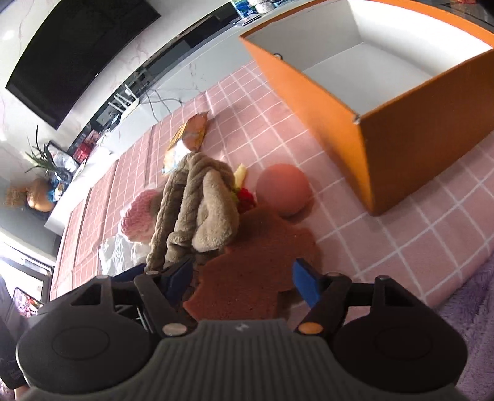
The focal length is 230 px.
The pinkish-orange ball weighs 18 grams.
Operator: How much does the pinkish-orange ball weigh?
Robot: 18 grams
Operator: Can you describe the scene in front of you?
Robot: A pile of soft-looking items, including a brown rope-like piece and a reddish-brown flat piece, sits on a pink checked surface beside a pinkish-orange ball. An open orange box with a pale interior stands to the right. A dark screen is on the wall in the background, and your black gripper is at the bottom.
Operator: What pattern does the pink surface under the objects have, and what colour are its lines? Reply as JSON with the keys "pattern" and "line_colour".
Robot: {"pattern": "grid", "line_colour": "white"}
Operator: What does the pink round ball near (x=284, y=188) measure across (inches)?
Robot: Approx. 2.5 inches.
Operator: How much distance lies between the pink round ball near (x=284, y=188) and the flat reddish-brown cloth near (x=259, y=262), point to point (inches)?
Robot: Approx. 3.0 inches.
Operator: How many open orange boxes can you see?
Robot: One
